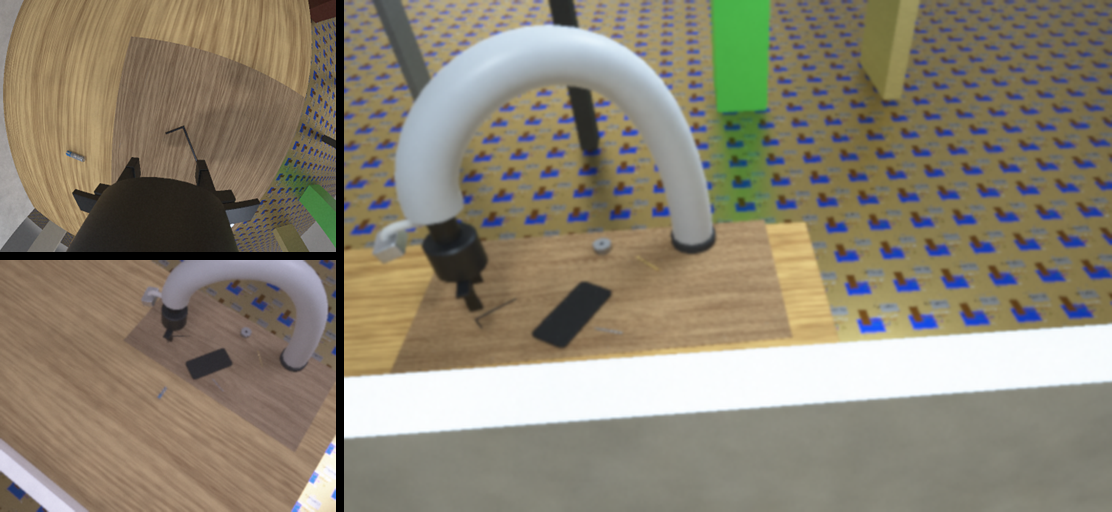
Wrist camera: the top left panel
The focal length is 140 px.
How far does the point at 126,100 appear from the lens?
0.606 feet

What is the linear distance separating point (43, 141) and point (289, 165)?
159.3 centimetres

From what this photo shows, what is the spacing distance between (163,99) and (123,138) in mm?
85

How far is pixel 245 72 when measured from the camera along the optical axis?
162mm

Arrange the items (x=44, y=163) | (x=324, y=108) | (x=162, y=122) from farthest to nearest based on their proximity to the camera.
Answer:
(x=324, y=108) > (x=44, y=163) > (x=162, y=122)

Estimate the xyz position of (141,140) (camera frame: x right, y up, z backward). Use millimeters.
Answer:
(-39, -22, -201)

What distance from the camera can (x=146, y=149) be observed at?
0.205m

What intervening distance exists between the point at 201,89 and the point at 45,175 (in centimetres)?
44.3

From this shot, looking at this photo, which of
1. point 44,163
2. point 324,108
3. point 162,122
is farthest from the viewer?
point 324,108

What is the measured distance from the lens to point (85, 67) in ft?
0.569

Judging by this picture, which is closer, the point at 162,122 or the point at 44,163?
the point at 162,122

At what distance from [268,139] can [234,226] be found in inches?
9.96

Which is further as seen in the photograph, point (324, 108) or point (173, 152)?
point (324, 108)

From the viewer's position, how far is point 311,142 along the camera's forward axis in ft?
2.594

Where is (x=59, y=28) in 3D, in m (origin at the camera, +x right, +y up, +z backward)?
(-0.210, 0.181, -0.152)

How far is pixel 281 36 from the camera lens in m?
0.136

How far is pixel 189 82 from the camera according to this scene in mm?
173

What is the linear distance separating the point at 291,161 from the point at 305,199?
0.899 meters

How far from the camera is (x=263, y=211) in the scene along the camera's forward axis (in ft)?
3.449

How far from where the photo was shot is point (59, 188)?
10.37 inches

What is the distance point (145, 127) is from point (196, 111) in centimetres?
7.6

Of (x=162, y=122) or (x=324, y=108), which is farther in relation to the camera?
(x=324, y=108)

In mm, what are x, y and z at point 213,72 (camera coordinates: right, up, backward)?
(61, 72, -166)
